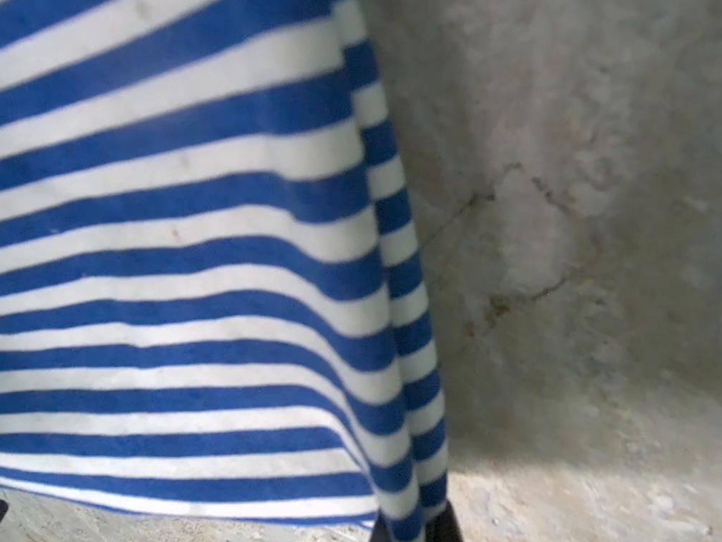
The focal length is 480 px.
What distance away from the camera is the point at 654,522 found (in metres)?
0.088

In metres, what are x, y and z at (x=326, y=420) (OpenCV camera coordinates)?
(-0.006, 0.026, 0.094)

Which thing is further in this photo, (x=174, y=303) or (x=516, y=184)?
(x=174, y=303)

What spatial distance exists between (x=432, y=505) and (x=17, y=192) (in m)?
0.084

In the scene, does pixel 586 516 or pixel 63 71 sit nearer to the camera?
pixel 63 71

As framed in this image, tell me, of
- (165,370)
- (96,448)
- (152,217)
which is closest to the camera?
(152,217)

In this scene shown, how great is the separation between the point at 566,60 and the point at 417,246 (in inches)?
1.27

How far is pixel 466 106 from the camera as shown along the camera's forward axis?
0.203ft

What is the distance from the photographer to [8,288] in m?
0.102

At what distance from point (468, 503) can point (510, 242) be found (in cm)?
6.3

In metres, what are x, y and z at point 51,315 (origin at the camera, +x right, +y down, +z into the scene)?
(-0.060, 0.008, 0.102)

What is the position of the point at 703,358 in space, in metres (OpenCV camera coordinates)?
(0.051, 0.012, 0.067)

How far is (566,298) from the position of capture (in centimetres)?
7.1

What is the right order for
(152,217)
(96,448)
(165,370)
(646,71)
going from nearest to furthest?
1. (646,71)
2. (152,217)
3. (165,370)
4. (96,448)

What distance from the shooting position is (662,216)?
5.9cm

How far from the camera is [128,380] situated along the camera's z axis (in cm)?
10.6

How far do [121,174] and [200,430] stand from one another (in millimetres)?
57

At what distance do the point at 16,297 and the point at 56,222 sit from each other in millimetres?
28

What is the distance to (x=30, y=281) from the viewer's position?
9.8cm

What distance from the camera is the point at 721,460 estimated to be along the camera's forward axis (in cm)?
7.5

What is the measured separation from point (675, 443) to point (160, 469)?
111 millimetres

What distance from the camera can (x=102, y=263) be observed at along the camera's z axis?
87 millimetres

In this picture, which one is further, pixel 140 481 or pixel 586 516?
pixel 140 481
